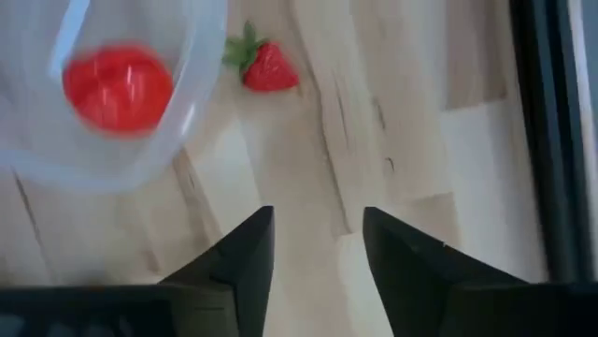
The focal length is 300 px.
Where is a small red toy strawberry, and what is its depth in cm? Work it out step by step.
Location: (268, 75)
Opposite edges: (235, 37), (282, 89)
Size in pixels = sqrt((282 - 235)^2 + (89 - 37)^2) = 70 px
True size ≈ 4.8 cm
Depth = focal length * true size / size in pixels = 300 * 4.8 / 70 = 20.6 cm
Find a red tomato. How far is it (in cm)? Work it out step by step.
Location: (117, 80)
Opposite edges: (118, 46), (118, 134)
Size in pixels = 134 - 46 = 88 px
True size ≈ 4.8 cm
Depth = focal length * true size / size in pixels = 300 * 4.8 / 88 = 16.4 cm
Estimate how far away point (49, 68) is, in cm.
21.0
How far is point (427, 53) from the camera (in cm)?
19.7
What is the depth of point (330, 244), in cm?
22.0
